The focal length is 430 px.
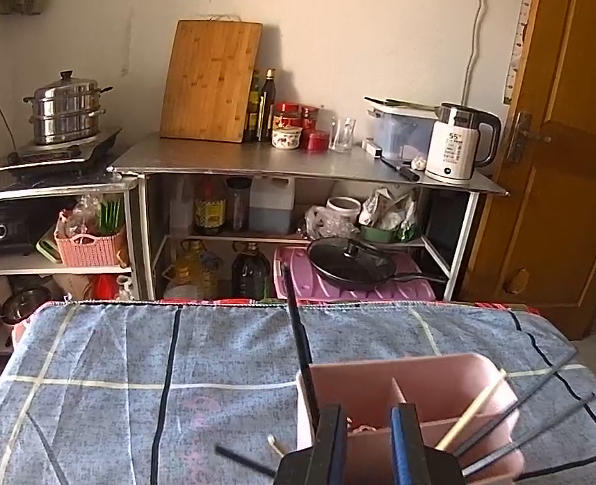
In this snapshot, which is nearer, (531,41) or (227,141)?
(531,41)

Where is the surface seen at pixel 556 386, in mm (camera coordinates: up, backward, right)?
(-180, -453, 330)

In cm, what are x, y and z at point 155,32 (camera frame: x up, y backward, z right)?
(77.9, -138.3, -54.7)

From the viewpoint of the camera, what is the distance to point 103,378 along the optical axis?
0.43m

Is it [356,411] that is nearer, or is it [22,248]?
[356,411]

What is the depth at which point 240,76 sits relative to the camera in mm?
1420

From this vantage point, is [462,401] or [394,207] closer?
[462,401]

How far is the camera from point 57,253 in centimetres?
122.2

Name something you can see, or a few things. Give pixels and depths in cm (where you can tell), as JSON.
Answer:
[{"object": "blue checked cloth", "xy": [115, 417], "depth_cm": 38.3}, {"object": "pale stick", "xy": [480, 401]}, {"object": "pink utensil holder", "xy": [421, 376], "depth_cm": 29.4}]

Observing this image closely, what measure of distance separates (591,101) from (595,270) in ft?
2.56

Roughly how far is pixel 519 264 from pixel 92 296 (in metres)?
1.65

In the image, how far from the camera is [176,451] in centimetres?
34.8

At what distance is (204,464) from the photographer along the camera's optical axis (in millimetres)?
338

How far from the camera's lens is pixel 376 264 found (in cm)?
142.0

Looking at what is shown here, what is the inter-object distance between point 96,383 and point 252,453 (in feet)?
0.66

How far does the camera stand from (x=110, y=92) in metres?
1.45

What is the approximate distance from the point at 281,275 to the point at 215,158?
455mm

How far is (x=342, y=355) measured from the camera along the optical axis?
496mm
